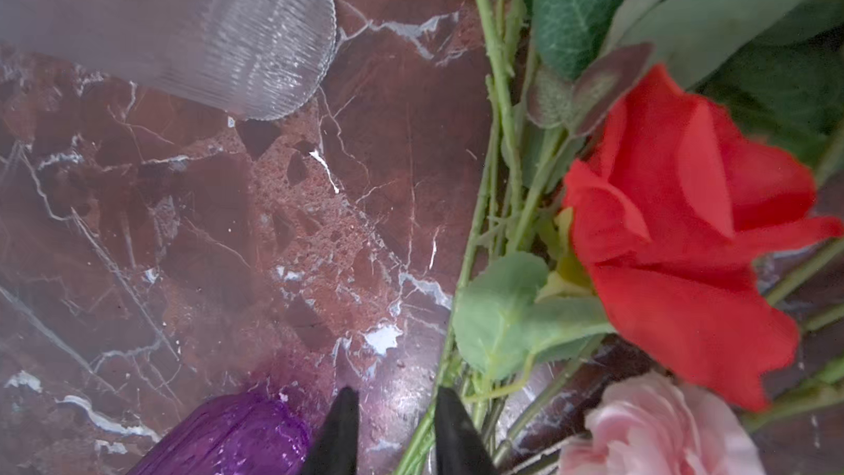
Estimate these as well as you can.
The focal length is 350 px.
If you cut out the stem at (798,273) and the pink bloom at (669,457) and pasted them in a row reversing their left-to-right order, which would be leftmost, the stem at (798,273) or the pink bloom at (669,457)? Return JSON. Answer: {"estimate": "the stem"}
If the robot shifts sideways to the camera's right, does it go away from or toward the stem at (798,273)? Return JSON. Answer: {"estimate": "toward"}
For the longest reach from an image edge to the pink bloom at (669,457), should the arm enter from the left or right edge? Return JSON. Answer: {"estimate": "left"}
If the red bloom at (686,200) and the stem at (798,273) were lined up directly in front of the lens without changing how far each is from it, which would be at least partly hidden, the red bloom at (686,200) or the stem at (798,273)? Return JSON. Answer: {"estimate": "the stem"}
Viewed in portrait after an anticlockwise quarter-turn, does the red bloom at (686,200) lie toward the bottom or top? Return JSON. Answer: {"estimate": "top"}
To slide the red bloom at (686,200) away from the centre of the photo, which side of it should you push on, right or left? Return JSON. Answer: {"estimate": "left"}
